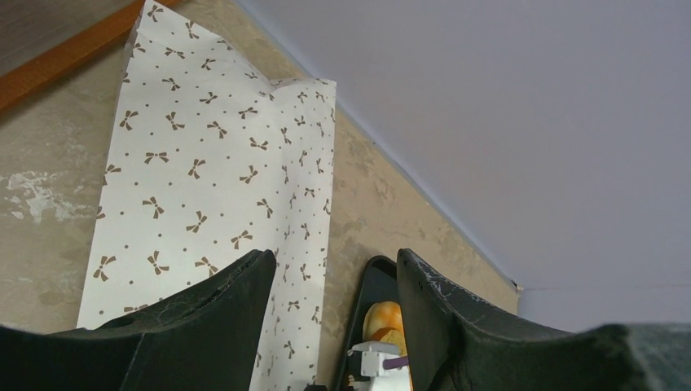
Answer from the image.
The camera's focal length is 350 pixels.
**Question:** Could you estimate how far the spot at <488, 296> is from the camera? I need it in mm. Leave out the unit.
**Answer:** 786

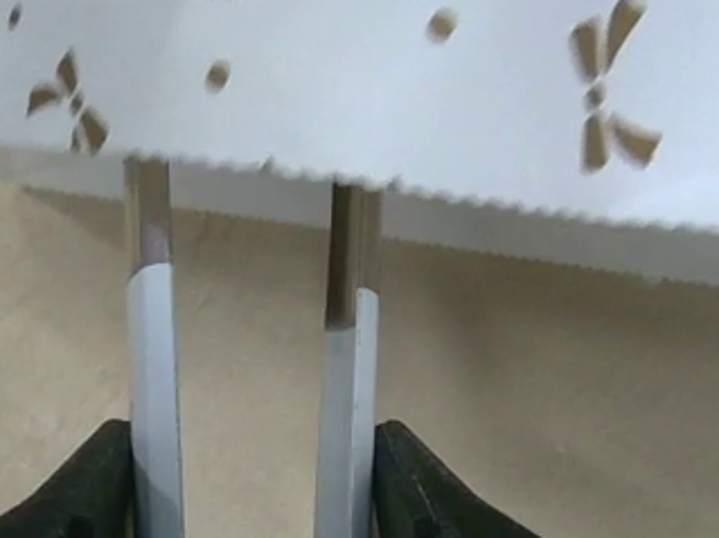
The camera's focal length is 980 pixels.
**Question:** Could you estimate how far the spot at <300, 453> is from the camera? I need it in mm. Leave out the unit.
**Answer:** 241

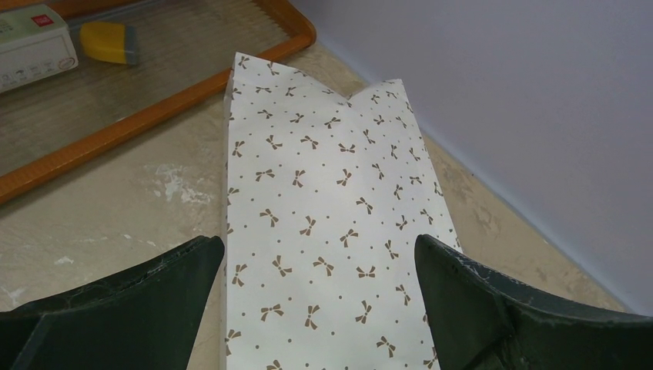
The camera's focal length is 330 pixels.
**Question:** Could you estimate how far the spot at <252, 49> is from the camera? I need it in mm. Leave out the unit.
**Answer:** 495

